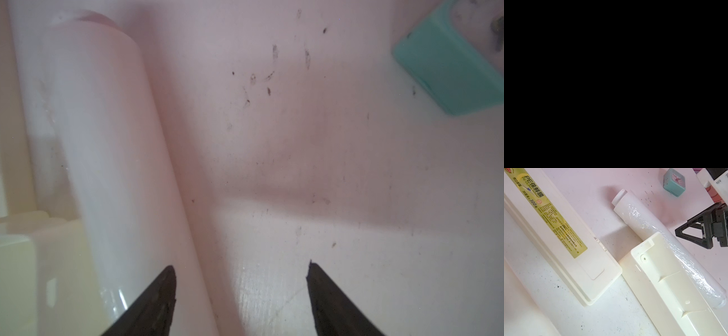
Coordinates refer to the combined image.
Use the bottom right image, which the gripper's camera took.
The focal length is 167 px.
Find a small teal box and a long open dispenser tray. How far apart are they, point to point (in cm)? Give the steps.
Small teal box: pixel (674, 182), depth ≈ 47.9 cm
Long open dispenser tray: pixel (674, 290), depth ≈ 35.5 cm
Offset in the image plane ≈ 26.8 cm
Depth offset = 47.9 − 35.5 = 12.4 cm
Total distance = √(offset in the image plane² + depth offset²) = √(26.8² + 12.4²) = 29.5 cm
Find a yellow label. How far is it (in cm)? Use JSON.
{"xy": [542, 214], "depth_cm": 28.4}
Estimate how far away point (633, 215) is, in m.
0.35
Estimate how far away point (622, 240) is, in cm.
35.9
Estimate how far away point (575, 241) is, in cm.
29.5
